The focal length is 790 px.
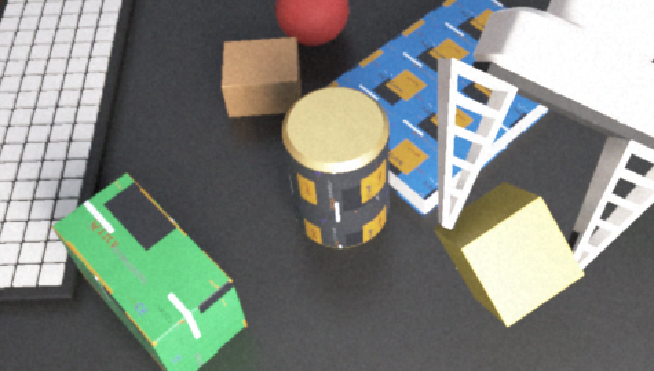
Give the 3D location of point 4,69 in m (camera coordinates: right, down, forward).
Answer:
(-0.292, -0.105, 0.720)

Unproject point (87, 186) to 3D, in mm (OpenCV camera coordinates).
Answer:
(-192, 1, 643)

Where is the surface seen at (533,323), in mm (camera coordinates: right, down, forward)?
(147, 98, 571)

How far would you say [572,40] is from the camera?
0.336m

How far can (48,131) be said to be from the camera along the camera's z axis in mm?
675

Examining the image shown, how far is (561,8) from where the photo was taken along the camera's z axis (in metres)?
0.354

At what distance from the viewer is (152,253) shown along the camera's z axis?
536 millimetres

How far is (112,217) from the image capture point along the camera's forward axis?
0.553 meters

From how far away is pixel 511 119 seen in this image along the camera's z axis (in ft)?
2.105

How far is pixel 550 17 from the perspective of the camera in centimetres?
33.5

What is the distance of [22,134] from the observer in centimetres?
67.3

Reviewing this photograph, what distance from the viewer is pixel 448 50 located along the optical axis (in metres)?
0.687
